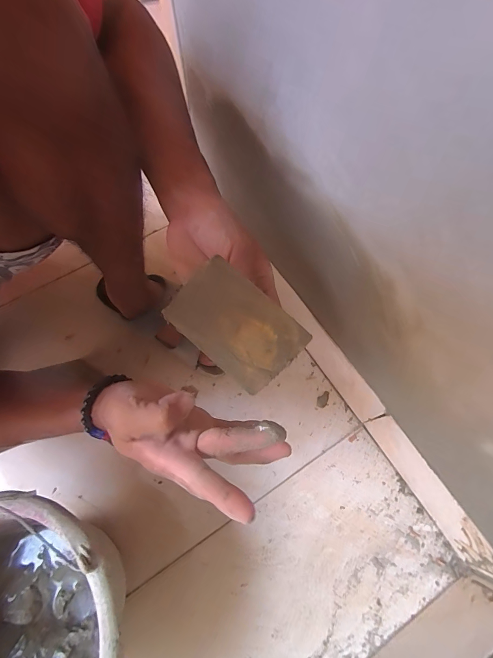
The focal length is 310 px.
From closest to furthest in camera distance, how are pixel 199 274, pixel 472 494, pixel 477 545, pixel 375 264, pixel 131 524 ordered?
pixel 199 274 < pixel 375 264 < pixel 472 494 < pixel 477 545 < pixel 131 524

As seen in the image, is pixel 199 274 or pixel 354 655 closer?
pixel 199 274

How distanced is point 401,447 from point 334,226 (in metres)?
0.29

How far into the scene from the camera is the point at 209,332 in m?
0.23

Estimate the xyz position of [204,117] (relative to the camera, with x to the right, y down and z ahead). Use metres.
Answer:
(-0.055, -0.278, 0.411)

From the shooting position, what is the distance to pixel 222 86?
1.123ft

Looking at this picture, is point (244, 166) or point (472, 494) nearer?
point (472, 494)

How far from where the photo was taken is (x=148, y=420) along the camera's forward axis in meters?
0.22

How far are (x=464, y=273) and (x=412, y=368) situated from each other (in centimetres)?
11.9

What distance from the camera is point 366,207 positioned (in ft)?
0.81

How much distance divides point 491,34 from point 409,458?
15.70 inches

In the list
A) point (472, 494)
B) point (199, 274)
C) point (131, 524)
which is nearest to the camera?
point (199, 274)

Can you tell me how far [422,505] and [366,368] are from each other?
0.22 m

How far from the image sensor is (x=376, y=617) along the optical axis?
0.38 meters

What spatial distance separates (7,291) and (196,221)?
1.594ft

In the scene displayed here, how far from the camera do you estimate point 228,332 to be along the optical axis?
236 millimetres

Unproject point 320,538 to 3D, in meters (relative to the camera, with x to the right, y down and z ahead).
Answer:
(0.098, 0.276, 0.412)

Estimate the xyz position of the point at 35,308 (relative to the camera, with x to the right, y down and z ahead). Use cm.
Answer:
(-38.3, -3.8, 56.6)

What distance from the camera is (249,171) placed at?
14.91 inches

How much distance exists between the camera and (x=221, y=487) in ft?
0.68

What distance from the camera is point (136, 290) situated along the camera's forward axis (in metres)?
0.46

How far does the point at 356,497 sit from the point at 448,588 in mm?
138

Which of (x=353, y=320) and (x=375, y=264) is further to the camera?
(x=353, y=320)
